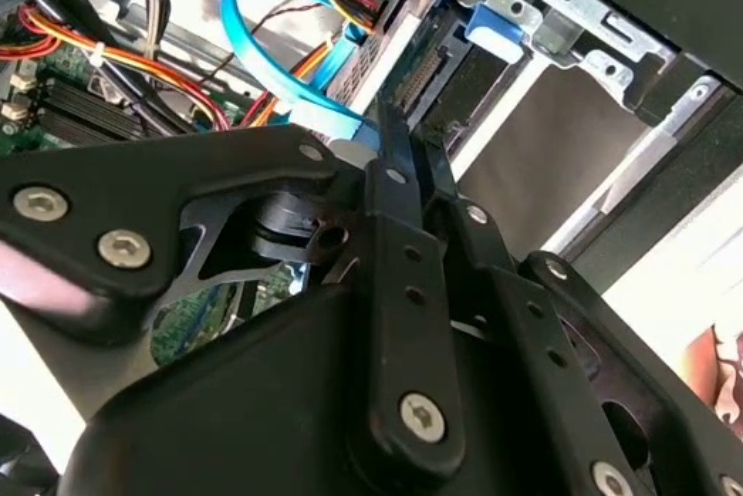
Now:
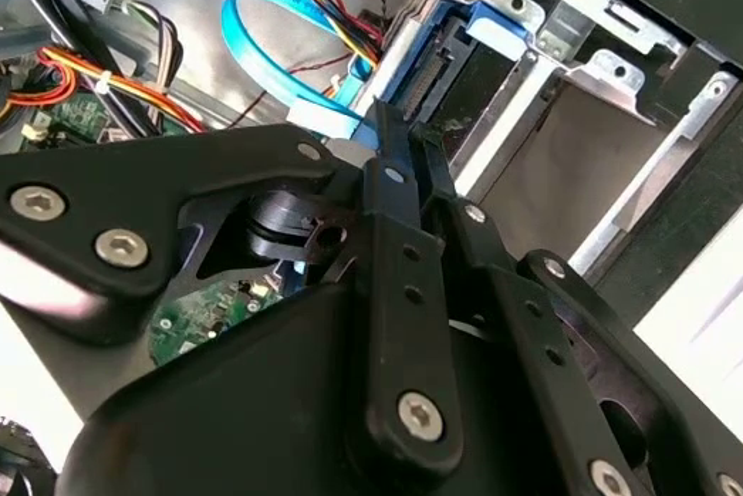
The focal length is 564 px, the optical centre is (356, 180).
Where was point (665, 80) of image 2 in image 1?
[652, 83]
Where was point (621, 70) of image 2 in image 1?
[612, 69]
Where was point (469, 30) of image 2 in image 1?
[469, 35]
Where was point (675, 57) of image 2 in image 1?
[664, 63]
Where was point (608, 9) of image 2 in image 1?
[604, 21]
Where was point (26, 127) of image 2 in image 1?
[14, 77]
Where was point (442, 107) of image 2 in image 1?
[440, 101]
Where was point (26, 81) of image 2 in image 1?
[7, 29]
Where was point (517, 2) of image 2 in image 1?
[517, 6]
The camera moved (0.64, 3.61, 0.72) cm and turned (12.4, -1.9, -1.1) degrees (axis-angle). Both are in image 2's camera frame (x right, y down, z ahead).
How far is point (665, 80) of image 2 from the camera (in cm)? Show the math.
Same point in image 1: (652, 83)
Lens distortion: small
With the camera's turn undone = (652, 83) rotated by (-12.4, 1.9, 1.1) degrees = (673, 211)
Parallax in y = 211 − 80 = 131 px
Pixels from centre = 211 − 180 = 31 px
Depth = (focal length × move down − pixels from centre × move ahead) / parallax = (564 × 3.61 − 31 × 0.72) / 131 = (2036.04 − 22.32) / 131 = 2013.72 / 131 = 15.4 cm
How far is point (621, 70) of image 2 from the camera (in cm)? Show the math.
Same point in image 1: (612, 69)
Lens distortion: small
With the camera's turn undone = (612, 69) rotated by (-12.4, 1.9, 1.1) degrees = (631, 197)
Parallax in y = 197 − 70 = 127 px
Pixels from centre = 197 − 180 = 17 px
Depth = (focal length × move down − pixels from centre × move ahead) / parallax = (564 × 3.61 − 17 × 0.72) / 127 = (2036.04 − 12.24) / 127 = 2023.8 / 127 = 15.9 cm
